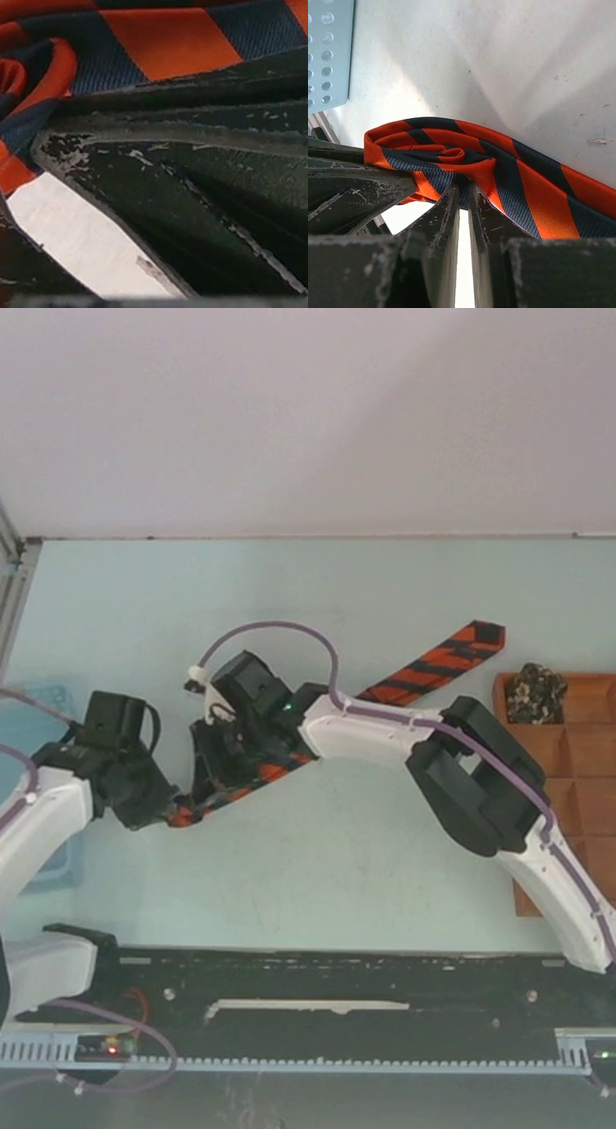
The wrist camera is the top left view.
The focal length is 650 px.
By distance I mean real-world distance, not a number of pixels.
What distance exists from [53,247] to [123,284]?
0.137ft

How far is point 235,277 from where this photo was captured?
152 millimetres

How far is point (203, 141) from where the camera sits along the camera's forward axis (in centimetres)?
13.8

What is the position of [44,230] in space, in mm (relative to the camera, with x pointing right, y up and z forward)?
(-37, -26, 220)

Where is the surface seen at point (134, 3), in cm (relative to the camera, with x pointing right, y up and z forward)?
(-0.5, 4.1, 17.8)

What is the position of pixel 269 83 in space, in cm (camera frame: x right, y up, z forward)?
(2.2, 1.5, 14.3)

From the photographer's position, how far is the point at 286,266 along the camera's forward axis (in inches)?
5.71

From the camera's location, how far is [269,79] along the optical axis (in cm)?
14.3

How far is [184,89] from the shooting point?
14.6 cm

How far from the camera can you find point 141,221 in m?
0.16

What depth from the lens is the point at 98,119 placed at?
145 millimetres

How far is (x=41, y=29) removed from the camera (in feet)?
0.52

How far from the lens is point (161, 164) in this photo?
0.14 metres
